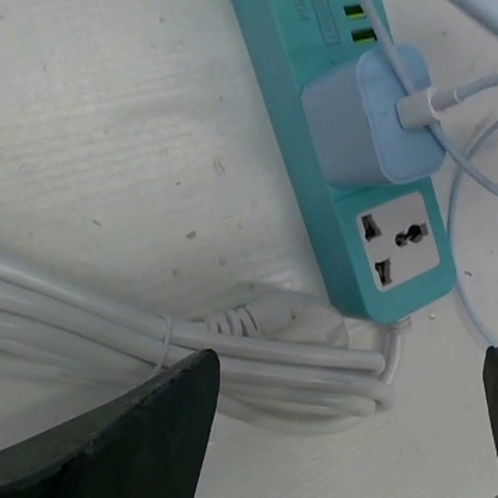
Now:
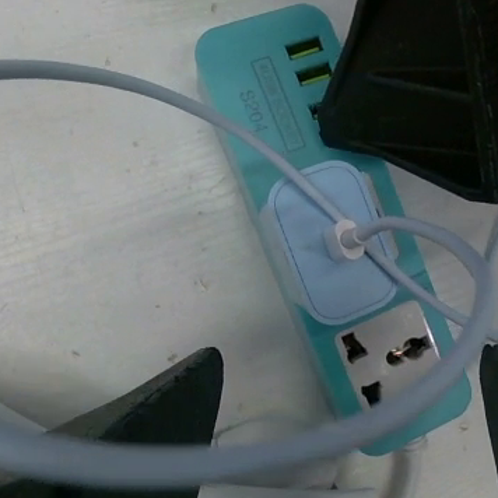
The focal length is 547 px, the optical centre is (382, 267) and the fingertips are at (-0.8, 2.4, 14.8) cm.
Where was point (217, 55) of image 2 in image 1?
out of view
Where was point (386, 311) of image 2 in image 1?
[402, 195]
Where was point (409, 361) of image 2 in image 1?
[411, 244]
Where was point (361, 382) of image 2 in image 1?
[375, 259]
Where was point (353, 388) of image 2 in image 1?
[368, 263]
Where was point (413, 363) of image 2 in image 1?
[414, 245]
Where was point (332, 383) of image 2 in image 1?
[354, 256]
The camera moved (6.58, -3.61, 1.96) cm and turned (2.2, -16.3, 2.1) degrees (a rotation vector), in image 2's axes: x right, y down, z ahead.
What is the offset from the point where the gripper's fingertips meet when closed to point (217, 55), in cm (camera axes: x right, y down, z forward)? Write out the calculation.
Match in image 1: out of view, so can't triangulate
Estimated depth: about 17.8 cm
Right of the camera = (x - centre x) * depth / focal length = (217 - 382) * 17.8 / 547 = -5.4 cm
Down from the camera = (y - centre y) * depth / focal length = (55 - 267) * 17.8 / 547 = -6.9 cm
Offset = (right, down, depth) - fingertips = (-5.4, -6.9, 17.8) - (-0.8, 2.4, 14.8) = (-4.6, -9.3, 3.0) cm
Would the fingertips close on that exact spot? no
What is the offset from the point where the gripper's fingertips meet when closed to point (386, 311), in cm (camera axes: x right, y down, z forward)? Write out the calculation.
Match in image 1: (402, 195)
Lens distortion: small
Corrected for the turn = (402, 195) rotated by (-2.2, 16.3, -2.1) degrees = (561, 210)
Parallax in x = 561 - 386 = 175 px
Pixels from centre = 561 - 382 = 179 px
Depth = (focal length * move right - pixels from centre * move ahead) / parallax = (547 * 6.58 - 179 * 1.96) / 175 = (3599.26 - 350.84) / 175 = 3248.42 / 175 = 18.6 cm
Right of the camera = (x - centre x) * depth / focal length = (386 - 382) * 18.6 / 547 = 0.1 cm
Down from the camera = (y - centre y) * depth / focal length = (311 - 267) * 18.6 / 547 = 1.5 cm
Offset = (right, down, depth) - fingertips = (0.1, 1.5, 18.6) - (-0.8, 2.4, 14.8) = (0.9, -0.9, 3.8) cm
Would the fingertips close on that exact spot? no
